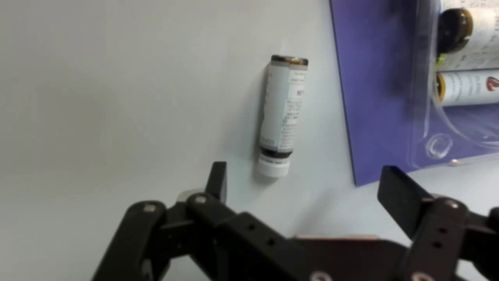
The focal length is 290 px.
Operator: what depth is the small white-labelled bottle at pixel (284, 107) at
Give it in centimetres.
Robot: About 17.6 centimetres
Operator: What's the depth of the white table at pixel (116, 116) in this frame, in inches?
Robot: About 7.4 inches
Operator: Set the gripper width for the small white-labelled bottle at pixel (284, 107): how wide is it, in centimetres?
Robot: About 2.2 centimetres
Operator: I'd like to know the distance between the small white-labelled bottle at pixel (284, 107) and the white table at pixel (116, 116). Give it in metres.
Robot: About 0.109 metres
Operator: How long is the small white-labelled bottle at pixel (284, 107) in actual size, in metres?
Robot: About 0.079 metres
